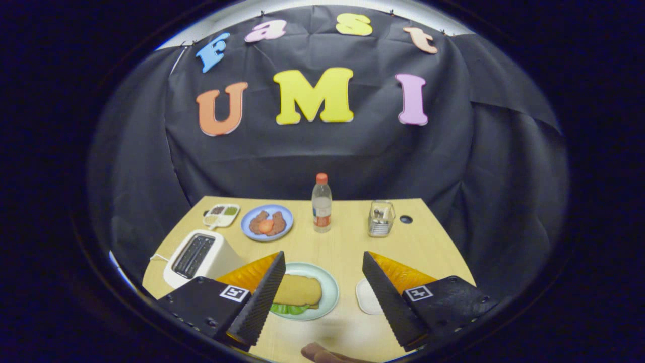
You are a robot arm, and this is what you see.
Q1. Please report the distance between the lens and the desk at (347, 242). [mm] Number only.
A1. 499

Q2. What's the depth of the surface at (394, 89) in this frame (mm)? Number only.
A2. 581

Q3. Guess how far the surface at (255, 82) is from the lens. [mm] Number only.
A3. 561

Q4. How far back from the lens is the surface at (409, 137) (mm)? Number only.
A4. 704

